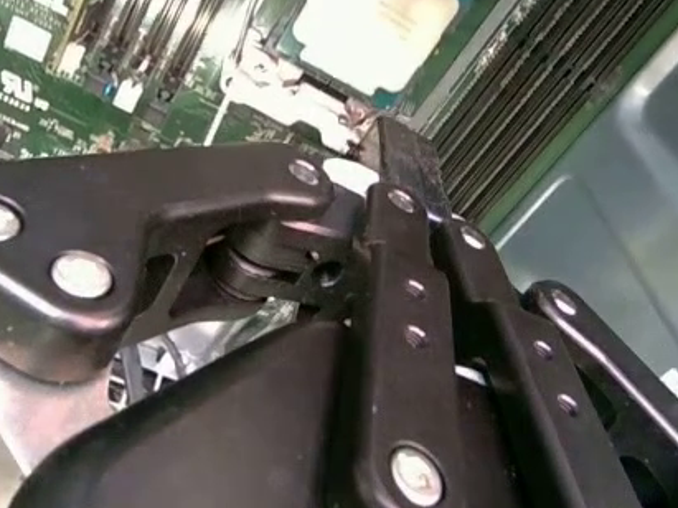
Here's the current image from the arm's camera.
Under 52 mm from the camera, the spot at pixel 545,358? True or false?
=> false
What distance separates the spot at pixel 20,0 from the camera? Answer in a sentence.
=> It's roughly 207 mm from the lens.
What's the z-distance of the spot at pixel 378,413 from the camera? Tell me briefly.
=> Maybe 68 mm.
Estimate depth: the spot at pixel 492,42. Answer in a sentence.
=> The camera is 217 mm from the spot at pixel 492,42.
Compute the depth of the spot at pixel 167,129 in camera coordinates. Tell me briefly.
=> Estimated at 237 mm.
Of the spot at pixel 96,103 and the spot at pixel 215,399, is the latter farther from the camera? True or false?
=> false
